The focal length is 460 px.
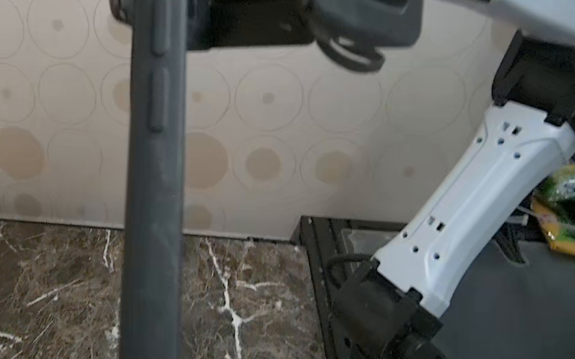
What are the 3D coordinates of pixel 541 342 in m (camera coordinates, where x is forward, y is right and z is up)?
(0.691, 0.286, -0.181)

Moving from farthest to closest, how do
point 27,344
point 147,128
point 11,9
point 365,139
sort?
point 365,139 → point 11,9 → point 27,344 → point 147,128

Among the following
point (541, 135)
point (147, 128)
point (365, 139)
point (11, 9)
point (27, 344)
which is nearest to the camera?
point (147, 128)

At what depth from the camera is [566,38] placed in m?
0.446

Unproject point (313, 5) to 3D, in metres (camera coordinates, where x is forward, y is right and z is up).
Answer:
(0.138, 0.006, 0.047)

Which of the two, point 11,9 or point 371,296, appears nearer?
point 371,296

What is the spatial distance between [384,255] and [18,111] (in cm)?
61.3

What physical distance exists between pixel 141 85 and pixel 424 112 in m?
0.738

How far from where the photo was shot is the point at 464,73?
75.8 centimetres

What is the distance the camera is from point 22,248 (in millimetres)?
676

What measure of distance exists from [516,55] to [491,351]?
339 millimetres

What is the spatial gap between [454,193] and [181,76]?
1.476 ft

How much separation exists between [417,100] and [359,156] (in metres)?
0.112

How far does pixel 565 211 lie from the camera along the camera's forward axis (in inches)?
37.07

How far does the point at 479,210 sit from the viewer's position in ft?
1.611

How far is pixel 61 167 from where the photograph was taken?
0.769 m

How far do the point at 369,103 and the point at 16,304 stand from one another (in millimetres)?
594

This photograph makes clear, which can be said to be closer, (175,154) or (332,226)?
(175,154)

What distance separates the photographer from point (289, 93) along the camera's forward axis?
2.440ft

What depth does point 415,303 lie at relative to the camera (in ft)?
1.572

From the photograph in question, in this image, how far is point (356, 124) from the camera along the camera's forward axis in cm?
78.0

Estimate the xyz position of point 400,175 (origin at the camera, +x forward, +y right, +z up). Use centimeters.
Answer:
(83.0, 16.5, 0.9)

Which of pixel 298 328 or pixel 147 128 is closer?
pixel 147 128
